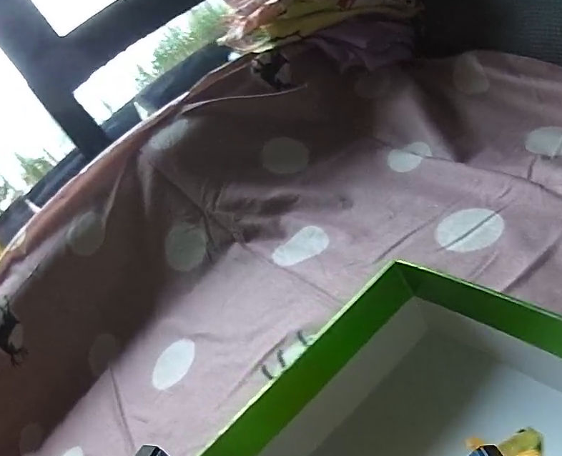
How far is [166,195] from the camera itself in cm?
62.8

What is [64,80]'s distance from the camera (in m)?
1.131

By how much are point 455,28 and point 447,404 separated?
0.587 meters

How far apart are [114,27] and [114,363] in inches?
41.10

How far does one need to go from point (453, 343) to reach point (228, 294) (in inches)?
11.47

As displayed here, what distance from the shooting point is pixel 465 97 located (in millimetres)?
579

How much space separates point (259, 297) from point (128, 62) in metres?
1.107

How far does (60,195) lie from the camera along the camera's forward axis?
670 mm

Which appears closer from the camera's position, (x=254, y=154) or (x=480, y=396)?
(x=480, y=396)

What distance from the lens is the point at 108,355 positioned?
586 millimetres

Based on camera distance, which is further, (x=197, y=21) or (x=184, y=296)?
(x=197, y=21)

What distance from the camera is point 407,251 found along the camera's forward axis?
408 millimetres

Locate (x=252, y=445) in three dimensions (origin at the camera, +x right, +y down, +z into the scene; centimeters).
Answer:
(-2.0, 13.6, 25.3)

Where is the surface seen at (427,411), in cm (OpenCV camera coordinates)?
(9.6, 11.7, 25.7)

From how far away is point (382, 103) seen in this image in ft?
2.089

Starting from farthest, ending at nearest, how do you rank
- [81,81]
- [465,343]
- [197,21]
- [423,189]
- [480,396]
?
[197,21], [81,81], [423,189], [465,343], [480,396]

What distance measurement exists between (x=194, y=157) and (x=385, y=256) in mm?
337

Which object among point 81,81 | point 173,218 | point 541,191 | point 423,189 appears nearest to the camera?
point 541,191

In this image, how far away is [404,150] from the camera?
1.858 feet

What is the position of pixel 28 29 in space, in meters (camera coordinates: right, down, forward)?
(-0.722, -0.616, 1.036)

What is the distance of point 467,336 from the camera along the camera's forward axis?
0.889 ft

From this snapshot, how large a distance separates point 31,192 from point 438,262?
1282 mm

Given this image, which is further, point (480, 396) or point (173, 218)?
point (173, 218)
